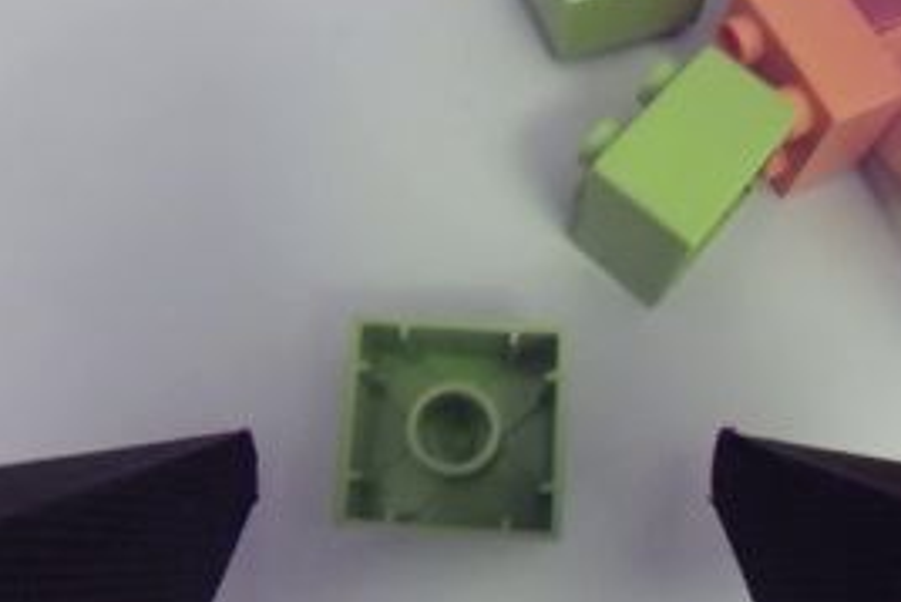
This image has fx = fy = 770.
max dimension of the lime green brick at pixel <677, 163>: 4cm.
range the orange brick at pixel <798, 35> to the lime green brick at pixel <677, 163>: 4cm.
